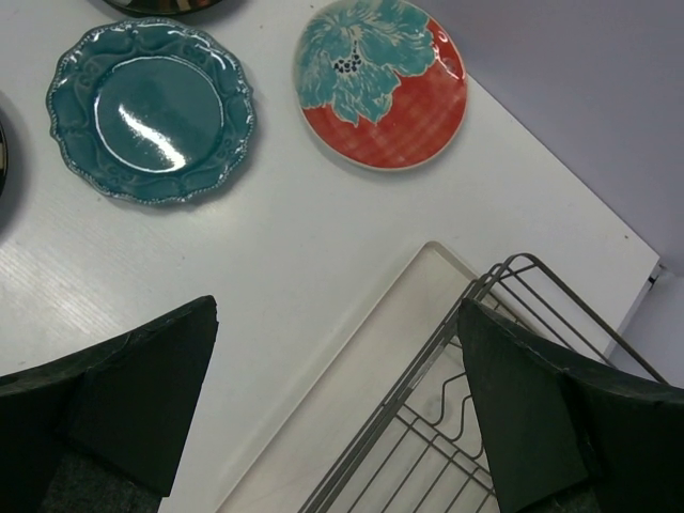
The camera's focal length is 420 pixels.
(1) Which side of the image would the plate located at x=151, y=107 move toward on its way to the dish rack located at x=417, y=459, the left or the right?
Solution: Right.
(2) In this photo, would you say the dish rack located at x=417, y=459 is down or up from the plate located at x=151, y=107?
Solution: Down.
